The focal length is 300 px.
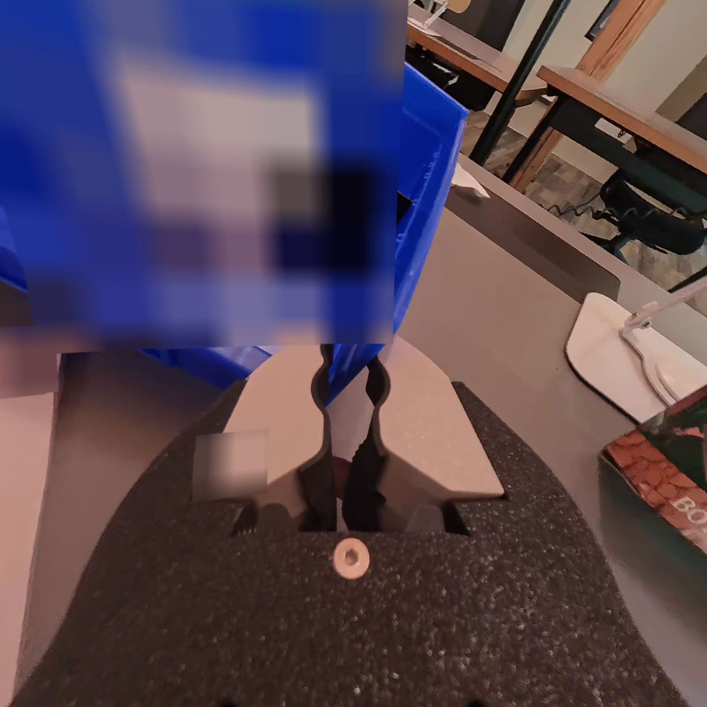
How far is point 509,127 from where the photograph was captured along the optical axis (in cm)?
343.4

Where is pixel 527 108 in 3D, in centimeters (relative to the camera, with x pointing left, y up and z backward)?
(-190.2, 267.7, -323.5)

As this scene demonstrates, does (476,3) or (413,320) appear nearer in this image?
(413,320)

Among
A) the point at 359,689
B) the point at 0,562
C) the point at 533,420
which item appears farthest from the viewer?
the point at 533,420

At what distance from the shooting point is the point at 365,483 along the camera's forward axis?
0.15 meters

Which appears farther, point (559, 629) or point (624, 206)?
point (624, 206)

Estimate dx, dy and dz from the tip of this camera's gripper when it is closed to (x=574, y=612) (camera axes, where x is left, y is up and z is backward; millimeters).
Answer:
(-34, -49, 100)

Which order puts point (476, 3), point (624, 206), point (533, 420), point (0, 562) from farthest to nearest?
point (476, 3), point (624, 206), point (533, 420), point (0, 562)

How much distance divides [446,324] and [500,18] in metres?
2.73

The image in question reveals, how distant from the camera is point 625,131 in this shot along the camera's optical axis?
1.21 metres

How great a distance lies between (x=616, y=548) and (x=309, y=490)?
222 millimetres

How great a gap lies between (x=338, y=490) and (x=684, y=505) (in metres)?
0.18

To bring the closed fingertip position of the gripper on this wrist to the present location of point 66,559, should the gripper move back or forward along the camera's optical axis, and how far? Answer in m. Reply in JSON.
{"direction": "back", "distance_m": 0.032}

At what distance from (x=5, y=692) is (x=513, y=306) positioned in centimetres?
36.7

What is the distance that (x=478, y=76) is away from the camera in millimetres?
1223

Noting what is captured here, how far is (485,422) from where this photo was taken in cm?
8.0

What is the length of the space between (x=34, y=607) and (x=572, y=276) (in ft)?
1.63

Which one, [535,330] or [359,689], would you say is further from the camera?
[535,330]

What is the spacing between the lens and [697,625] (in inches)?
6.69

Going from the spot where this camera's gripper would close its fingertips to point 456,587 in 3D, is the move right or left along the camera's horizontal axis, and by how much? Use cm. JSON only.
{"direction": "right", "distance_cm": 1.7}

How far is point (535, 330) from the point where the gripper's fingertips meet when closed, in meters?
0.22

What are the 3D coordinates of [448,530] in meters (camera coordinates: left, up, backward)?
(-0.020, -0.037, -0.062)

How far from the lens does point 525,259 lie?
14.00 inches

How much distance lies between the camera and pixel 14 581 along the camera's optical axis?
10.5 cm

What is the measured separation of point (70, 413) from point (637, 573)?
320mm

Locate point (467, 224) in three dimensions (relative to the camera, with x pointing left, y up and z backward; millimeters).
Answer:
(-137, 156, -358)

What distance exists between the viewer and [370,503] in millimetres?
147
